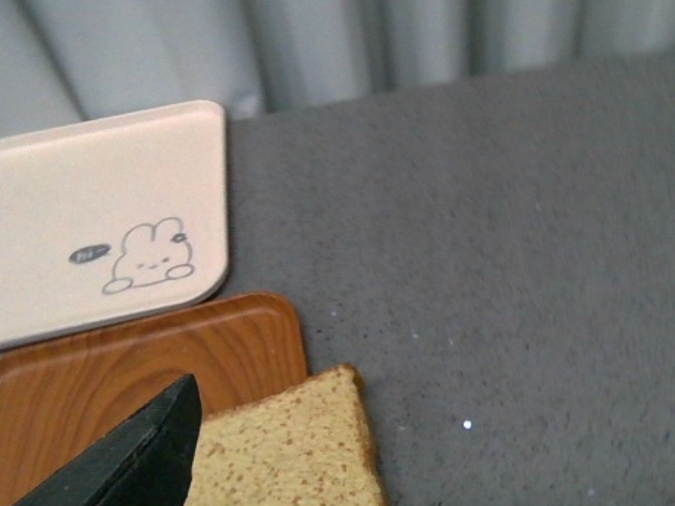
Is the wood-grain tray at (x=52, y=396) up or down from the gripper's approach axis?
Down.
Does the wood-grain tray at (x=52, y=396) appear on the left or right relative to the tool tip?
Left.
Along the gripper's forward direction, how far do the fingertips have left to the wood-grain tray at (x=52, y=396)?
8.0 inches.
